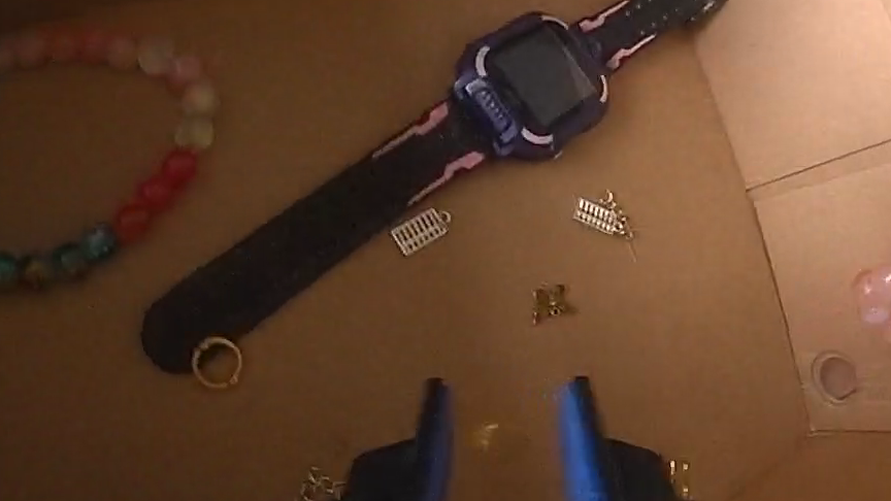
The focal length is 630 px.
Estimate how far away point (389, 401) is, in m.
0.169
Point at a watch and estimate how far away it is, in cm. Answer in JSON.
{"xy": [529, 88], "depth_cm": 19.1}
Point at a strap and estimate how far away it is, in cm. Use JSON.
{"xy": [231, 293], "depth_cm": 15.2}
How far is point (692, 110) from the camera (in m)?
0.244
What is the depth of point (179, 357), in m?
0.143
